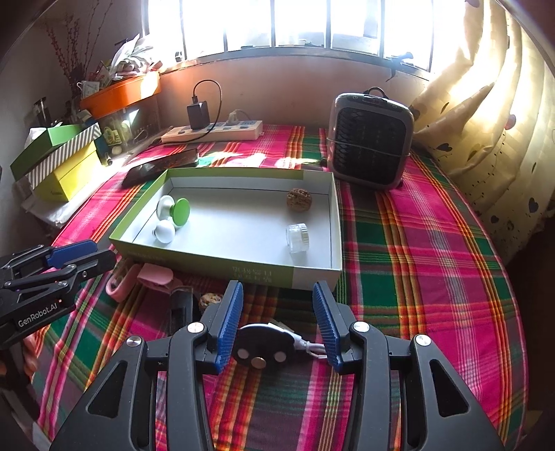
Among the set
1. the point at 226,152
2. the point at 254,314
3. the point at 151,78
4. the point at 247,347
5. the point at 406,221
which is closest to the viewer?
the point at 247,347

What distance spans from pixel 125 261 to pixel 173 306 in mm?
98

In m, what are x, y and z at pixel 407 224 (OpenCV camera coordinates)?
(0.169, -0.011, 0.240)

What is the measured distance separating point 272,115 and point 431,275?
0.53 metres

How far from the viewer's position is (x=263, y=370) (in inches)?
5.34

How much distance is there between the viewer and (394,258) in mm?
203

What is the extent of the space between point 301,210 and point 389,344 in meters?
0.19

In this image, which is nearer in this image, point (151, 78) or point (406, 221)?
point (406, 221)

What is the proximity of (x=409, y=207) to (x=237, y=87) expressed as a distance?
1.712 ft

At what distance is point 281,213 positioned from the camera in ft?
0.83

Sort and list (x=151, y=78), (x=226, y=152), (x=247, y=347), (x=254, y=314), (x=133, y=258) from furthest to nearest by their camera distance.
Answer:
(x=151, y=78) > (x=226, y=152) > (x=133, y=258) > (x=254, y=314) > (x=247, y=347)

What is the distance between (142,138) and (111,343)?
1.985ft

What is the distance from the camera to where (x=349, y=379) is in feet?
0.41

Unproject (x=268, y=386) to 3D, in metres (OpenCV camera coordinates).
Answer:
(-0.005, 0.112, 0.127)

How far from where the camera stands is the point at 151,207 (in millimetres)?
255

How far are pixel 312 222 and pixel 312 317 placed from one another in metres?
0.11

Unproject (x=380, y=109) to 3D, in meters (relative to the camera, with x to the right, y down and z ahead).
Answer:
(0.130, -0.154, 0.211)

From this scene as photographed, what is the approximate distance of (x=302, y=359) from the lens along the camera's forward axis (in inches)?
5.56

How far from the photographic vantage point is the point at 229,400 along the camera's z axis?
117 millimetres

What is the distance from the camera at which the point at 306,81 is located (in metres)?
0.44

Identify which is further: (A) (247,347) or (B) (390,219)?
(B) (390,219)

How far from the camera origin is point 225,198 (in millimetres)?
276
